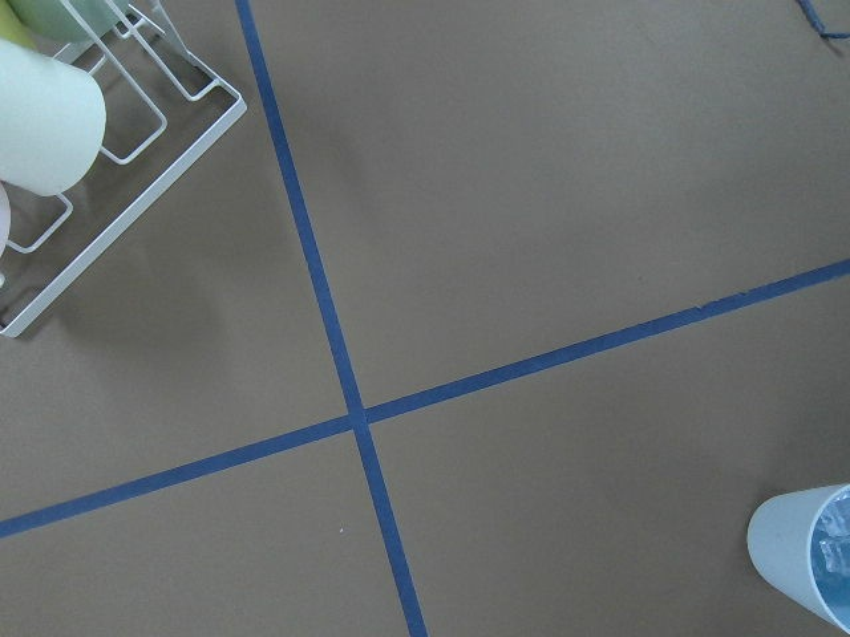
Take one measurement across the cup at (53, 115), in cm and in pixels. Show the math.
Physical span: about 7.1 cm
Opposite edges: (53, 60), (53, 194)
Span in pixels = 194 - 60 = 134 px
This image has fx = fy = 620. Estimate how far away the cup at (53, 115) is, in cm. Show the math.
Depth = focal length * physical span / span in pixels = 620 * 7.1 / 134 = 32.9 cm
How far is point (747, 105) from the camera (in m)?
0.437
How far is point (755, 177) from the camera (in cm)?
42.5
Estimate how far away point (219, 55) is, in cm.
45.4
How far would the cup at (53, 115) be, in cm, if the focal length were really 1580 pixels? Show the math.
Depth = focal length * physical span / span in pixels = 1580 * 7.1 / 134 = 83.7 cm
